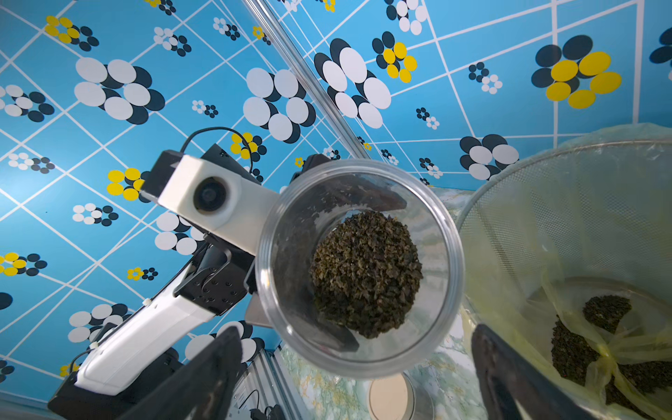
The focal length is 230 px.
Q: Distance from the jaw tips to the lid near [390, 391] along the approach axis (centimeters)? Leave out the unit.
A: 15.8
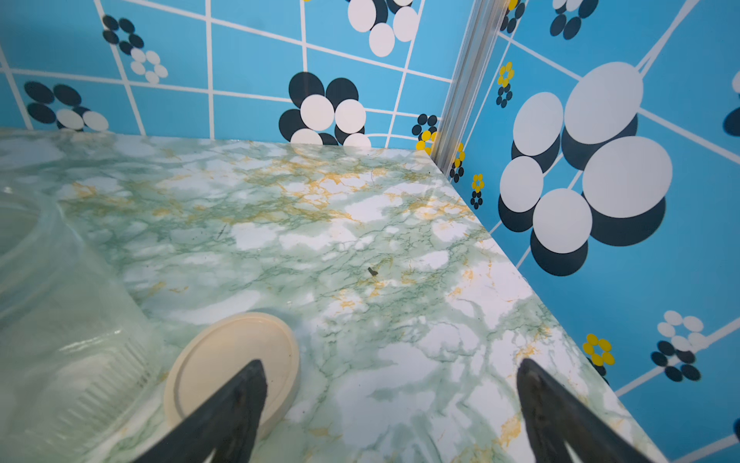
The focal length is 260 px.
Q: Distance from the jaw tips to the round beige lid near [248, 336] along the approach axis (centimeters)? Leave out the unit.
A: 7.6
